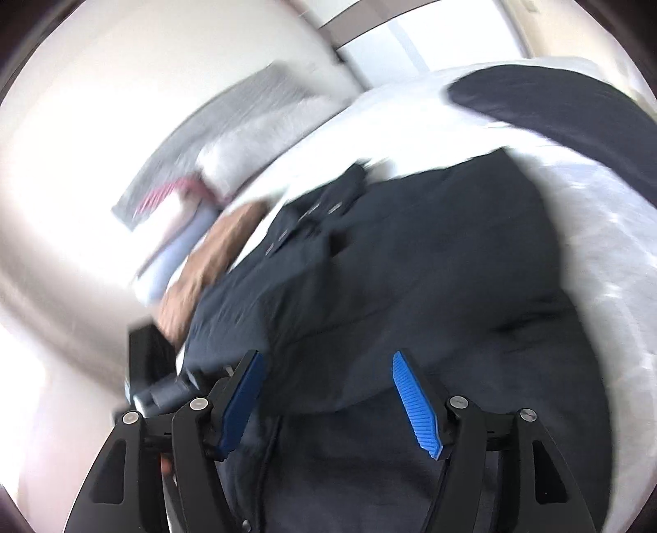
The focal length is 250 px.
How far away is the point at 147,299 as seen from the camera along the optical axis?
1126 mm

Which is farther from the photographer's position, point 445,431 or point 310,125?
point 310,125

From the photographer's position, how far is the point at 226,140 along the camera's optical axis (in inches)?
44.39

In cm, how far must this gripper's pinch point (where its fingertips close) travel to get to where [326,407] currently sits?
10.1

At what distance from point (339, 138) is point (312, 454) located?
0.894 metres

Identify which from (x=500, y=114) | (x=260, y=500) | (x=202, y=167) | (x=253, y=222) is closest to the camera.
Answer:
(x=260, y=500)

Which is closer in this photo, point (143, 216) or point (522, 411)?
point (522, 411)

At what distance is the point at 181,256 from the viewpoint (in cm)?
114.7

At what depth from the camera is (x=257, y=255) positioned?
53.9cm

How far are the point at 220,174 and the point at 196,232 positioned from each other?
32.7 centimetres

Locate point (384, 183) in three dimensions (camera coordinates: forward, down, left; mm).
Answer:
(402, -180, -92)

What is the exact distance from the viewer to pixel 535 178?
21.4 centimetres

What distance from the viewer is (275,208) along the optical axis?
709mm

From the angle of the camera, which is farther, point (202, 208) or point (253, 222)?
point (202, 208)

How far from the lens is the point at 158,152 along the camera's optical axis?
126.3 centimetres

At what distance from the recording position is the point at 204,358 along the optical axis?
37.6cm

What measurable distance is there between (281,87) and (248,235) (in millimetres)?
1708

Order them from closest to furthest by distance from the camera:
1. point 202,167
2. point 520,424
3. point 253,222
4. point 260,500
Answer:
1. point 520,424
2. point 260,500
3. point 253,222
4. point 202,167

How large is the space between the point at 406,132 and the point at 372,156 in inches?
4.51

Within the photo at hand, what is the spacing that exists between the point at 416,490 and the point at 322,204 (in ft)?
1.475

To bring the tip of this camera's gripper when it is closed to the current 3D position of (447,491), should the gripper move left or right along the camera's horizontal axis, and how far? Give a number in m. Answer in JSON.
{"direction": "right", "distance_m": 0.026}

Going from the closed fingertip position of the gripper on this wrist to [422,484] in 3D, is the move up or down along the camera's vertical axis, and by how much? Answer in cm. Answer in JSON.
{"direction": "down", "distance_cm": 9.0}

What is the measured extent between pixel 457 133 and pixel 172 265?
133.0 cm

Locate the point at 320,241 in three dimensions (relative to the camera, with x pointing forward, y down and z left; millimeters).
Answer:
(397, -74, 17)

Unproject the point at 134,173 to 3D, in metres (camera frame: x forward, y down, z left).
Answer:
(1.241, -0.813, 1.385)

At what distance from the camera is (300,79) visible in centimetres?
160.6

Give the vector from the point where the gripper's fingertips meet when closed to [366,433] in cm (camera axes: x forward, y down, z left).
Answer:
(4.1, 7.5, -2.6)
